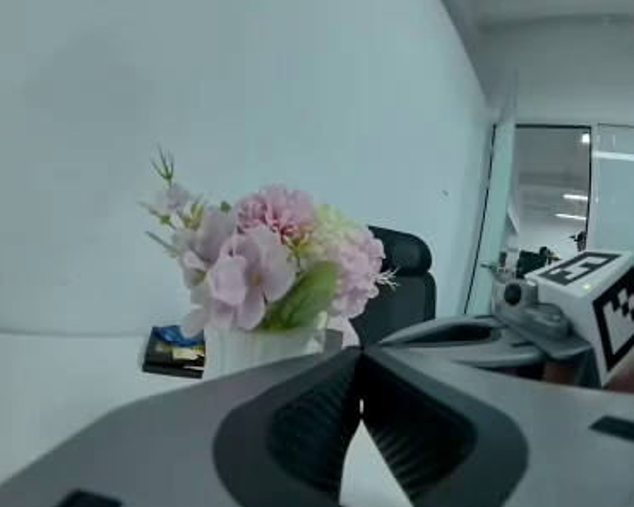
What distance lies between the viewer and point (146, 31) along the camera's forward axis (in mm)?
340

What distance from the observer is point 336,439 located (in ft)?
0.299

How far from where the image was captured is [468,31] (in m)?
1.533

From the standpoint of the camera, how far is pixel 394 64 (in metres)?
0.805

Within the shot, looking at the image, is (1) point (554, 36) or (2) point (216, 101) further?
(1) point (554, 36)

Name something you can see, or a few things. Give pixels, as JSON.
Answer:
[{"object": "flowers", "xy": [264, 262]}]

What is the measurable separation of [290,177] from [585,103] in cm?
259.2

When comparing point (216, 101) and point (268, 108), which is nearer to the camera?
point (216, 101)

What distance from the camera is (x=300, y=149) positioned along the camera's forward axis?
64.1 centimetres

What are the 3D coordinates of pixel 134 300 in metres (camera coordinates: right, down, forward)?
(-0.357, 0.099, 0.469)

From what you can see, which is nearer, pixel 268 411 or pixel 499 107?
pixel 268 411

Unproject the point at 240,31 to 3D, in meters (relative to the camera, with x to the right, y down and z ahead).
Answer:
(-0.188, -0.480, 0.448)

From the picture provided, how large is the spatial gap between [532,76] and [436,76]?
156.1 cm

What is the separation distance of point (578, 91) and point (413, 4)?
1.874 metres

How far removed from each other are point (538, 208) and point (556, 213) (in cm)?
18.9

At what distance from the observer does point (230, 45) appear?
44.7cm

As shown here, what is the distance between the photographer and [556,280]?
0.143 metres

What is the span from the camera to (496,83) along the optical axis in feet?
5.652
